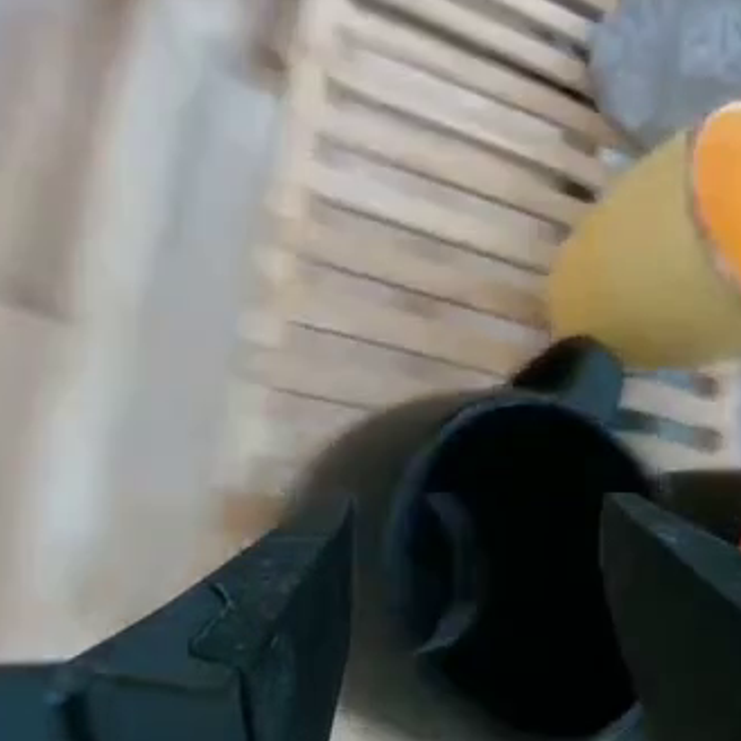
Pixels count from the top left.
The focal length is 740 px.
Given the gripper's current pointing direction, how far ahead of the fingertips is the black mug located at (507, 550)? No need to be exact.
approximately 11 centimeters
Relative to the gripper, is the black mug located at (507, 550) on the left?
nope
